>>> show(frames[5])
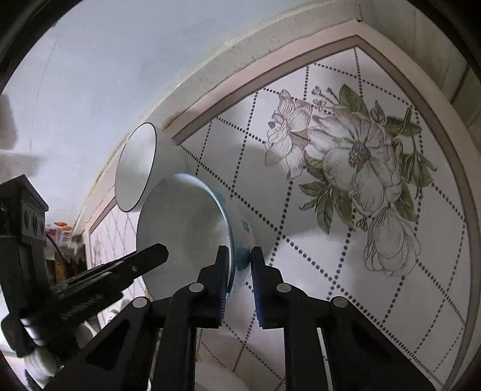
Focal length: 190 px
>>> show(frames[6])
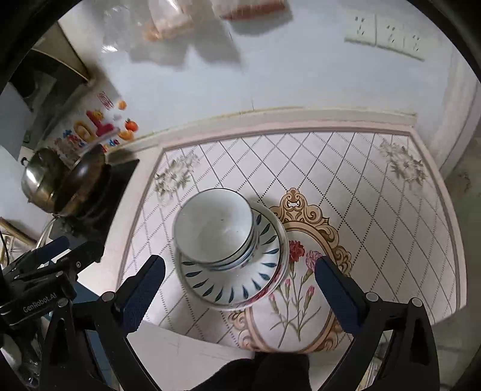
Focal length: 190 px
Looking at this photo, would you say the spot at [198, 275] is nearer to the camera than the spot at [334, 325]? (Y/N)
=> N
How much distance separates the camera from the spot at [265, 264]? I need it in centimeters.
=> about 29.7 centimeters
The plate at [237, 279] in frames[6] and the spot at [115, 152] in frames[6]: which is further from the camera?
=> the spot at [115, 152] in frames[6]
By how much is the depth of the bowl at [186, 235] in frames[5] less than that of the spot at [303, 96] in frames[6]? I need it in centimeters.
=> 24.2 centimeters
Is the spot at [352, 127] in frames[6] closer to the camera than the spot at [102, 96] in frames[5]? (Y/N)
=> N
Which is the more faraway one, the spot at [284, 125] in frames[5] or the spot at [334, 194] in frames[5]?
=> the spot at [284, 125] in frames[5]
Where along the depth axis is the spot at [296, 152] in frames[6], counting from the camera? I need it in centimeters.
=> about 43.1 centimeters
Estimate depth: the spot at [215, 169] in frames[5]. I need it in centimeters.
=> about 19.8 centimeters
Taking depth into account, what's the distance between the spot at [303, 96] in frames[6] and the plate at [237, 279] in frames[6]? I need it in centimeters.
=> about 47.1 centimeters
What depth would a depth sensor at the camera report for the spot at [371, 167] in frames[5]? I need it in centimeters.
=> about 11.6 centimeters
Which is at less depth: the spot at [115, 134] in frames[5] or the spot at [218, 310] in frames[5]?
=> the spot at [218, 310] in frames[5]
